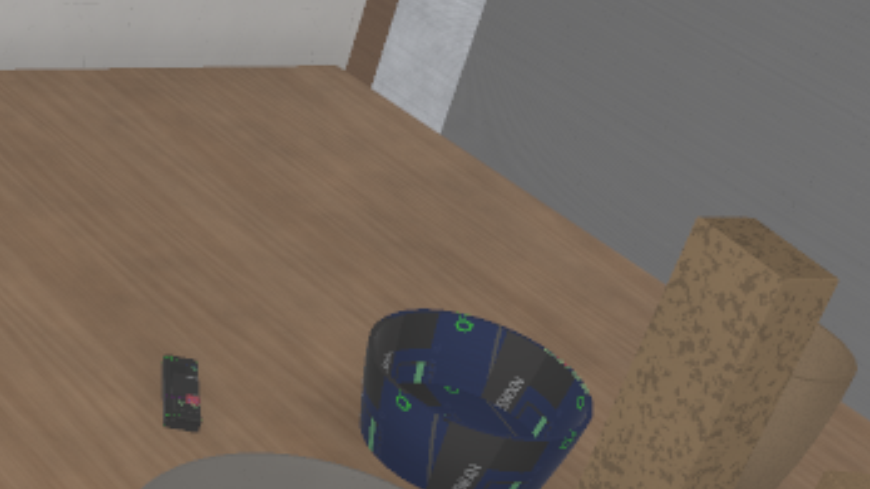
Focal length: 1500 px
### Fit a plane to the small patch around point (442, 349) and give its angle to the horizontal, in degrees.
78 degrees.

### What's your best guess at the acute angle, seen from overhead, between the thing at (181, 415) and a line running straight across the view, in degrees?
80 degrees.

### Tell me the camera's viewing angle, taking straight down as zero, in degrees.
67 degrees.

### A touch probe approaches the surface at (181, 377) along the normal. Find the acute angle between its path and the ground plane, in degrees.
90 degrees.

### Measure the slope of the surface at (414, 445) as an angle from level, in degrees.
78 degrees.

